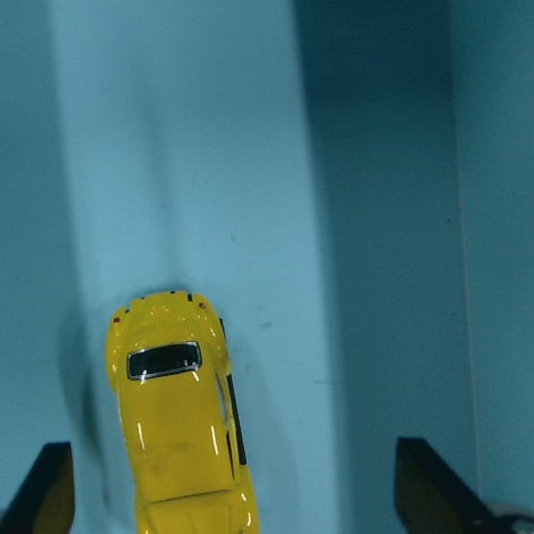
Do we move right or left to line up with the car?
left
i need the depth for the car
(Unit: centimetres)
18.7 cm
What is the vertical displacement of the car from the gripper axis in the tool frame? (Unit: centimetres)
up by 2.1 cm
